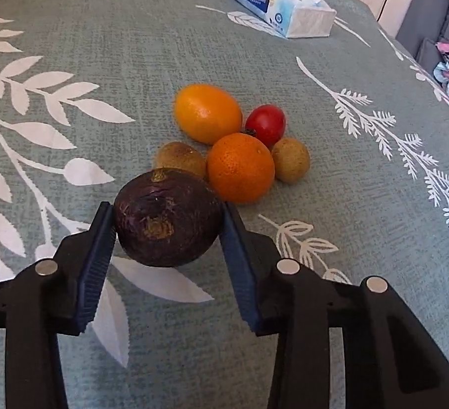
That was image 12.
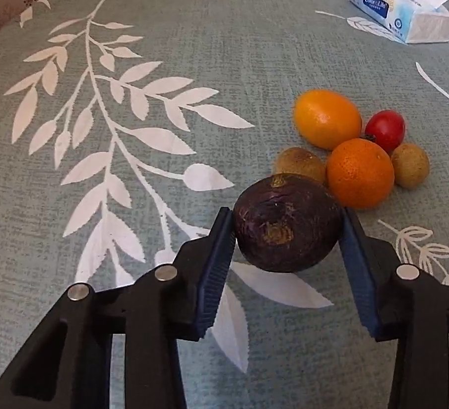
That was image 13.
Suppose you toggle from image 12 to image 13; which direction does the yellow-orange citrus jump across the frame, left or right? right
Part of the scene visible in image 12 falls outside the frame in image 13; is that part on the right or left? right
